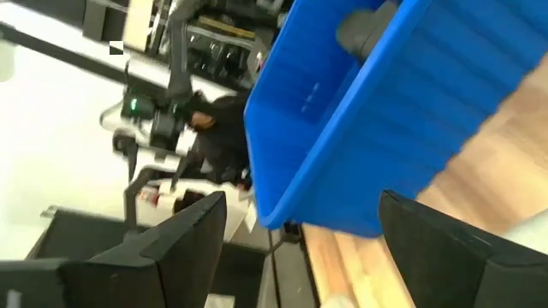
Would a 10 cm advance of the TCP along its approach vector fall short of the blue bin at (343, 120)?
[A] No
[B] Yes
B
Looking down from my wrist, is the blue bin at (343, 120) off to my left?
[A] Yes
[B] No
B
